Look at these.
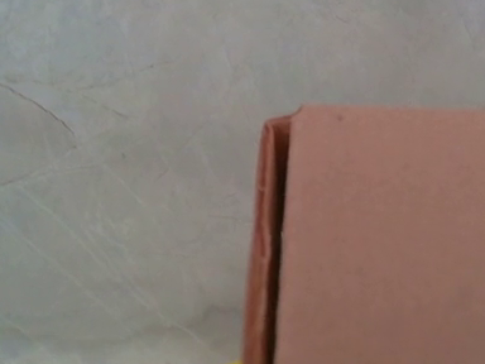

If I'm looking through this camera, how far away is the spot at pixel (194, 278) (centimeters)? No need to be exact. 16 centimetres
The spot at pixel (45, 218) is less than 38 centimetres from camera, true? yes
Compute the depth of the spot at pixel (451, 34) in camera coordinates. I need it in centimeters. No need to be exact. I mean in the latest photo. 17 centimetres
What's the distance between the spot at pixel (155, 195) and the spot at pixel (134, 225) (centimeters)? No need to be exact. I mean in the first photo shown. 1 centimetre
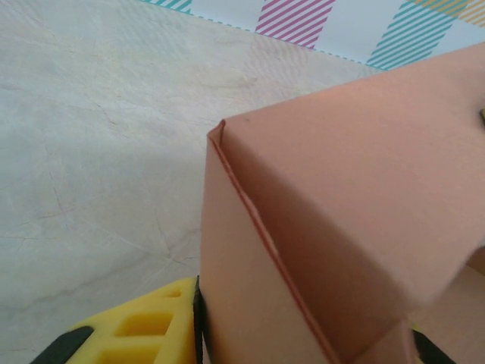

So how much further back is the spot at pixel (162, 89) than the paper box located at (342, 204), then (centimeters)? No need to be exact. 17 centimetres
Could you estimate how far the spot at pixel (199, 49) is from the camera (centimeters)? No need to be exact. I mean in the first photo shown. 17 centimetres
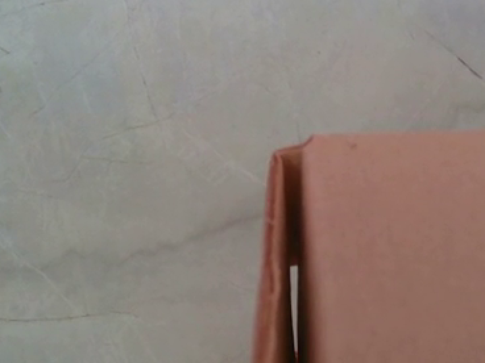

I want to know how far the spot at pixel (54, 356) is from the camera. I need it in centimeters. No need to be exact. 14 centimetres
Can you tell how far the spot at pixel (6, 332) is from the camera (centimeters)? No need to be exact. 14 centimetres
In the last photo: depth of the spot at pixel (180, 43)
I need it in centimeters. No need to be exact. 17 centimetres
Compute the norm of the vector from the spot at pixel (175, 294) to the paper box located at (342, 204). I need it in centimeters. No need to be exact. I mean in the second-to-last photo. 5 centimetres
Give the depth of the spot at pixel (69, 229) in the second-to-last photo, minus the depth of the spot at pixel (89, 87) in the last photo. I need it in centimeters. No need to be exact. -3 centimetres
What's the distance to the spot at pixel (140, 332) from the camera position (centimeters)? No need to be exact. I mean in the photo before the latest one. 7 centimetres
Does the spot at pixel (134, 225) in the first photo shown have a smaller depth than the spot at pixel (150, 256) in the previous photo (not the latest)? no
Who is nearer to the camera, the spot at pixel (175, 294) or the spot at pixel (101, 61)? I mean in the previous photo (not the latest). the spot at pixel (175, 294)
